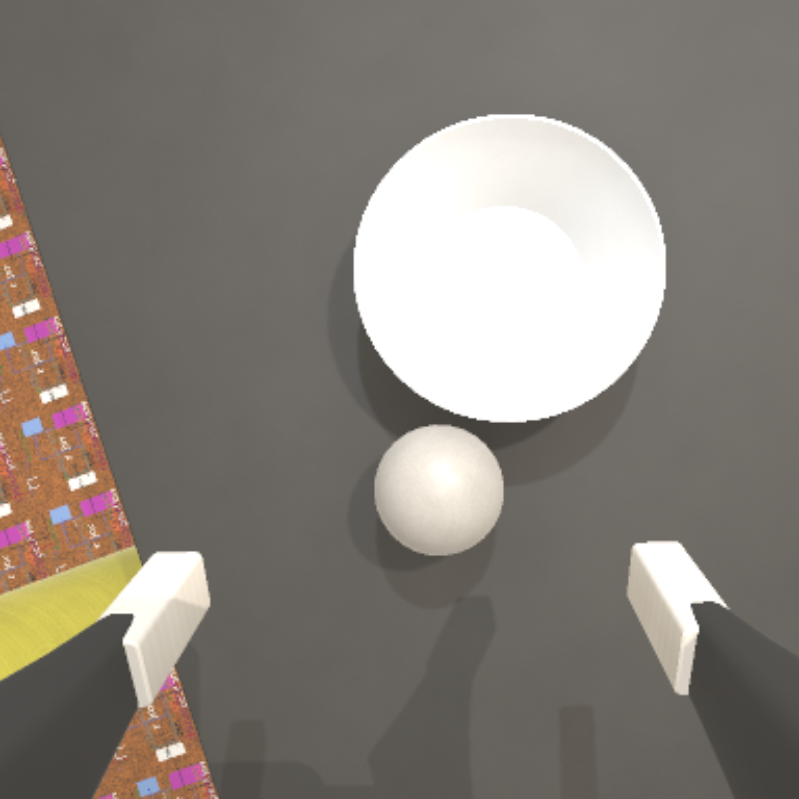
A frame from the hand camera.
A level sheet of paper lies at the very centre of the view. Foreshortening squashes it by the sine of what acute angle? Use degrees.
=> 82°
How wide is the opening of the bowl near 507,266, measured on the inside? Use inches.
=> 4 inches
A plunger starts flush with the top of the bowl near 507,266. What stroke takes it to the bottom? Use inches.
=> 1 inch
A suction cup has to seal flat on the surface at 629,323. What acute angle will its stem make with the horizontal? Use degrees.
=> 34°
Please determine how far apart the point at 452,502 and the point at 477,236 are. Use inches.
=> 4 inches
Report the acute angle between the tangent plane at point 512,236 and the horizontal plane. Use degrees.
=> 0°
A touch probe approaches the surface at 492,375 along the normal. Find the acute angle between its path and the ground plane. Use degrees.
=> 40°
